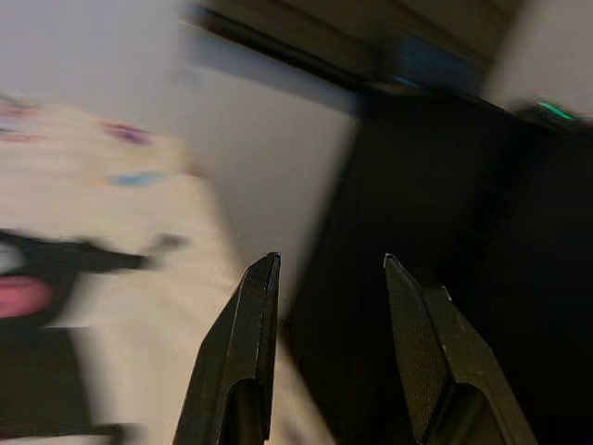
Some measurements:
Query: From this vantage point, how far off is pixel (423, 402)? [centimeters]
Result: 7.7 centimeters
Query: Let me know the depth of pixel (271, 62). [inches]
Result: 34.5 inches
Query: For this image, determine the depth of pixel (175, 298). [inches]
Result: 10.0 inches
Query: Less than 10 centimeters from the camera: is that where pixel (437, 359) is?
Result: yes
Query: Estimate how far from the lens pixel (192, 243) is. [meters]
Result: 0.328 meters
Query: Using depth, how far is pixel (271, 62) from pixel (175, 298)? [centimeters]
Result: 75.1 centimeters
